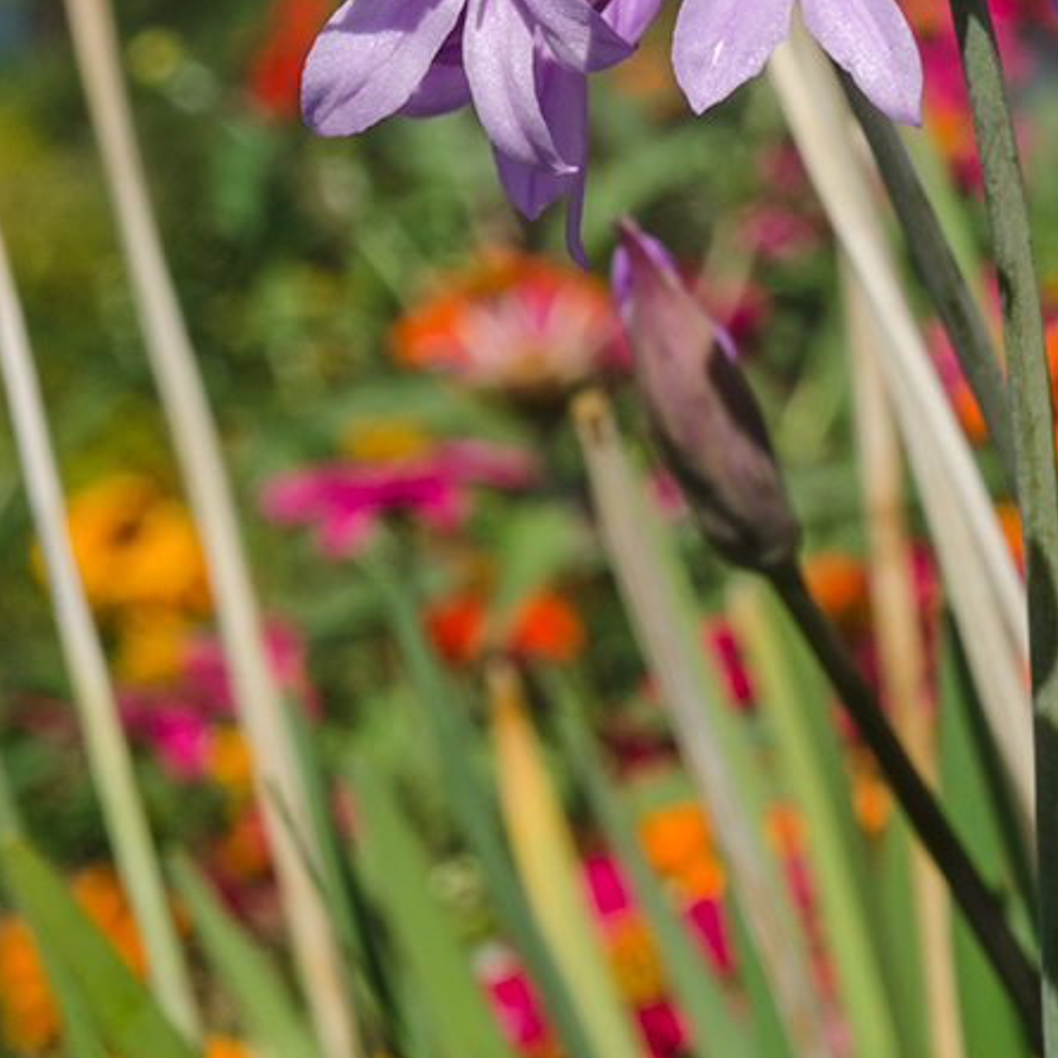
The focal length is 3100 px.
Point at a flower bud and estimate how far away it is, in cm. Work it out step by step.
Pixel: (704, 411)
Edges: (623, 225), (770, 568)
Size in pixels = sqrt((770 - 623)**2 + (568 - 225)**2) = 373 px
True size ~ 3.2 cm
Distance = focal length * true size / size in pixels = 3100 * 3.2 / 373 = 26.6 cm
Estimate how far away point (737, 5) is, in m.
0.211
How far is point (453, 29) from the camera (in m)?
0.229
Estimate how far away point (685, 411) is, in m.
0.260
